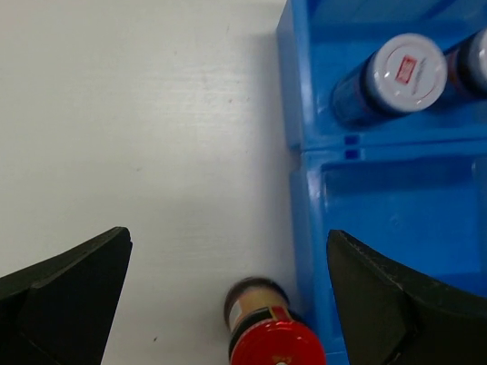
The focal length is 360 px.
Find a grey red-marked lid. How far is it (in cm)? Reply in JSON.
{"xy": [406, 77], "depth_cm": 27.9}
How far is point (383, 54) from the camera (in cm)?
27.7
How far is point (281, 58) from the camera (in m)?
0.36
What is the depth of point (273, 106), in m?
0.37
